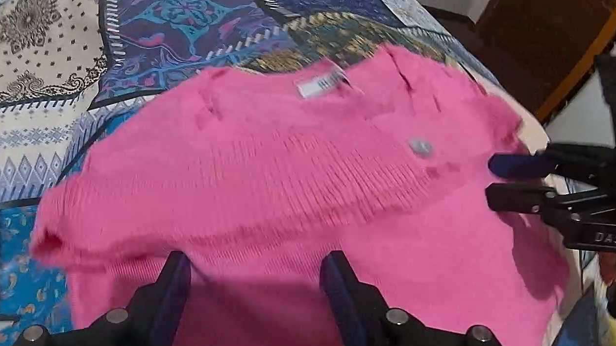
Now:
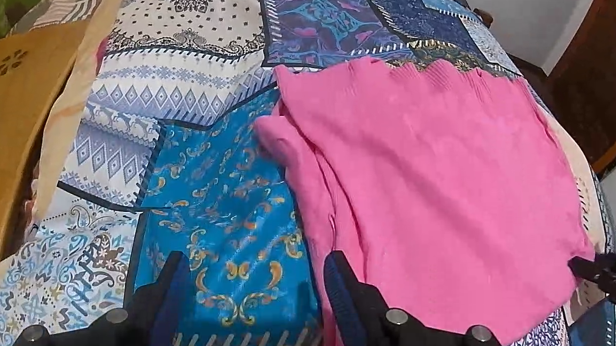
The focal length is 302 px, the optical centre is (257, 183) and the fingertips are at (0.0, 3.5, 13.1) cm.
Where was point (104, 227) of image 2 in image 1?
out of view
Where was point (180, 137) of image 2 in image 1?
[18, 222]
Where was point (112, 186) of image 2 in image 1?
out of view
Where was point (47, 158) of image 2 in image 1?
out of view
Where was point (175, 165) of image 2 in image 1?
[23, 256]
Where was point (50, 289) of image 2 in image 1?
out of view
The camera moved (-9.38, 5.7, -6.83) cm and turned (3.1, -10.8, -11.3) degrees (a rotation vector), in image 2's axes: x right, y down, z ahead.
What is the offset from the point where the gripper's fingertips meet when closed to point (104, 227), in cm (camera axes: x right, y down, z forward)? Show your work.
In image 1: out of view, so can't triangulate
Depth ≈ 21.6 cm
Right of the camera ≈ -12.1 cm
Down from the camera ≈ 3.6 cm
Offset = (right, down, depth) - fingertips = (-12.1, 3.6, 21.6) - (0.0, 3.5, 13.1) = (-12.1, 0.1, 8.5) cm
Between the fingers? no
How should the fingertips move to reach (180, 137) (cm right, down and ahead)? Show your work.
In image 1: (18, 222)
Lens distortion: too large to triangulate
Depth ≈ 31.0 cm
Right of the camera ≈ -8.2 cm
Down from the camera ≈ -4.9 cm
Offset = (right, down, depth) - fingertips = (-8.2, -4.9, 31.0) - (0.0, 3.5, 13.1) = (-8.2, -8.4, 17.9) cm
Between the fingers? no
